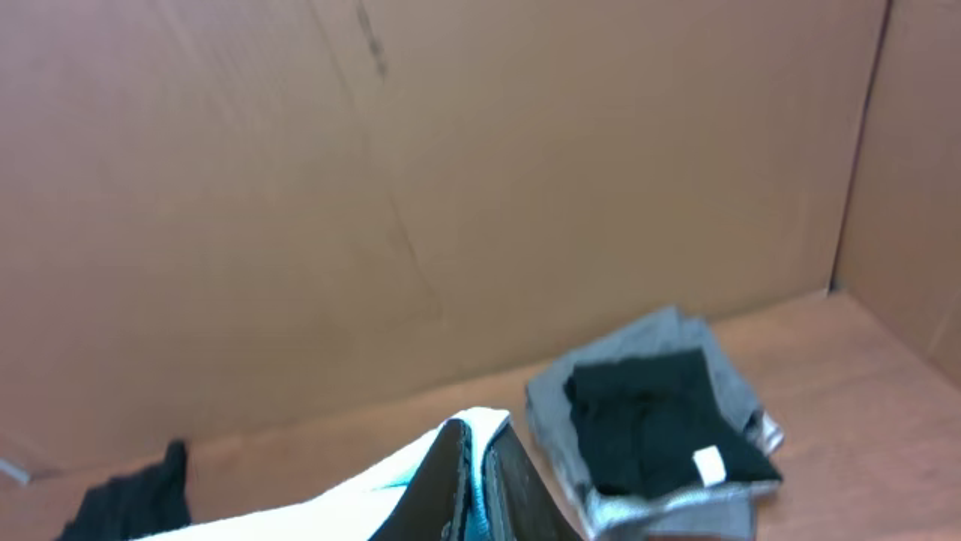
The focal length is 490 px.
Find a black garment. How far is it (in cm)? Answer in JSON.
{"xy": [646, 415], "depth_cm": 60.9}
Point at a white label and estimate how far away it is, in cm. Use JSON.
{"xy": [709, 460], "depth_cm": 55.0}
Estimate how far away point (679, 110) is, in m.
0.631
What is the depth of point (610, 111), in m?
0.624
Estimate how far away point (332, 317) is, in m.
0.772
